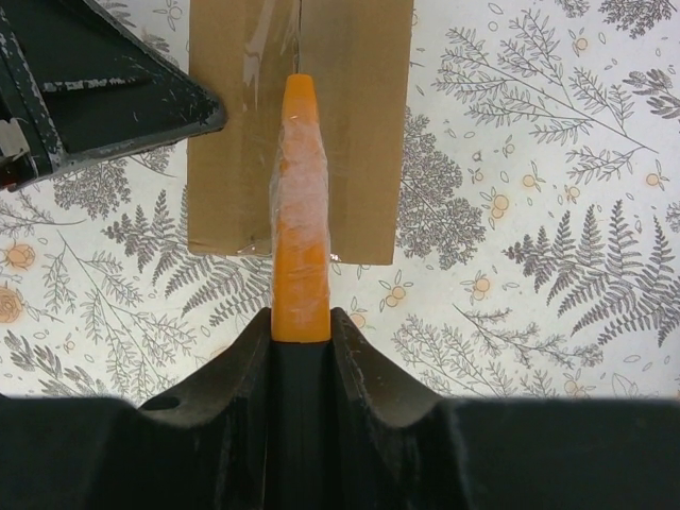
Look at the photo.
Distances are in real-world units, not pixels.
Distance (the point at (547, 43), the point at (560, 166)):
8.4 centimeters.
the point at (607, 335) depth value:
35.5 centimeters.
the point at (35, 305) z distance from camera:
31.7 centimeters.
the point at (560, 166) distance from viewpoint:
33.6 centimeters.
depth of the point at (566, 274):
34.6 centimeters.
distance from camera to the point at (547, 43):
32.4 centimeters.
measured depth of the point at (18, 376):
32.3 centimeters.
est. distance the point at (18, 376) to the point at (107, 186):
16.0 centimeters.
